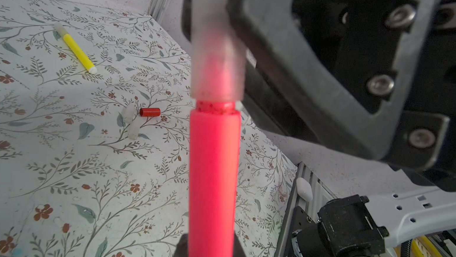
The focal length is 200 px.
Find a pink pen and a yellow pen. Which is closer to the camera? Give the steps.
Pink pen: at (224, 121), depth ≈ 5.3 cm
Yellow pen: at (63, 32), depth ≈ 39.5 cm
Compare the depths: 5.3 < 39.5
Closer to the camera: pink pen
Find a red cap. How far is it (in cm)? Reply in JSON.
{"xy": [147, 112], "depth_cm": 38.8}
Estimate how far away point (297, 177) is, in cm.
57.8
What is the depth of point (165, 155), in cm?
36.2
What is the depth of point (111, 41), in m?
0.488
